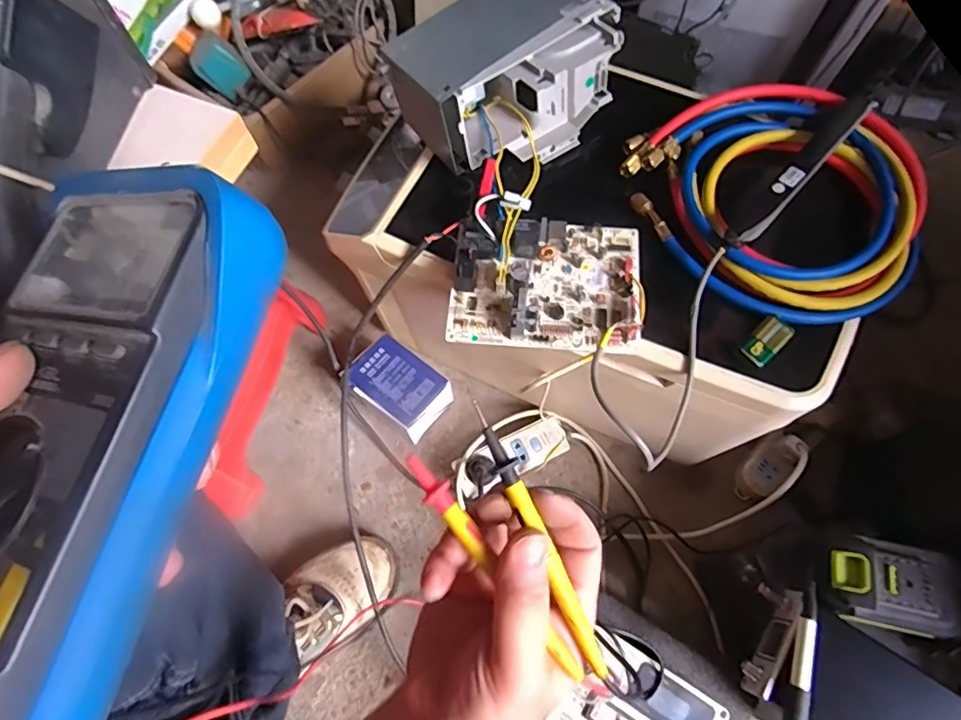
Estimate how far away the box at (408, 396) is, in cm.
70.5
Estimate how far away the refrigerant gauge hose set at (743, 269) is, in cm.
48.2
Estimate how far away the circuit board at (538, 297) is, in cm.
46.2
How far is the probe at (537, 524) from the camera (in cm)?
24.6
